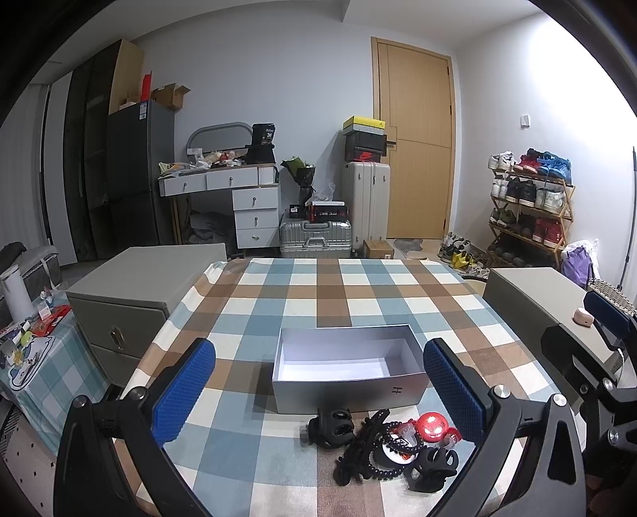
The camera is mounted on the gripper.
Question: Report the depth value at the surface at 362,96.
Answer: 1.79 m

Question: Which is the closer of the two, the surface at 369,376 or the surface at 175,164?
Answer: The surface at 369,376

Question: The surface at 496,226 — depth?
Answer: 1.43 m

Question: Can you tell how far the surface at 270,207 is from the camera?
Answer: 1.73 m

Question: If I'm looking through this camera, how far away is the surface at 362,189?
Answer: 1.68 m

Question: I want to know how far the surface at 246,416 is from the surface at 496,226.
Answer: 1.89 m

